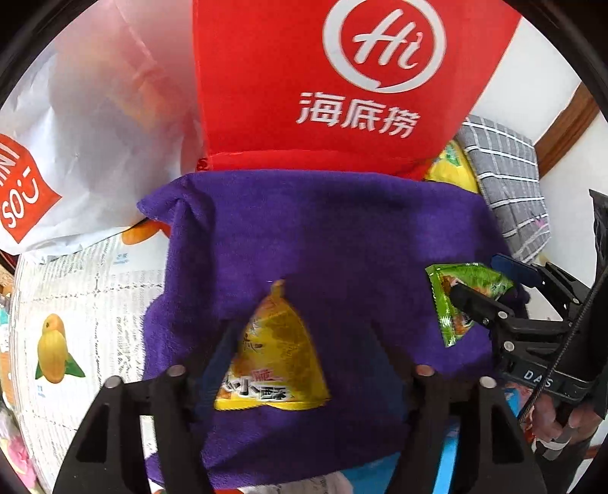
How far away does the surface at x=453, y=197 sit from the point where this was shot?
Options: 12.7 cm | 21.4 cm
21.4 cm
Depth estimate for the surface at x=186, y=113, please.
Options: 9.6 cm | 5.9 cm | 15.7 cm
15.7 cm
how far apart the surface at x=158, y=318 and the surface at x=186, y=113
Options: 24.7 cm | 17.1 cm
17.1 cm
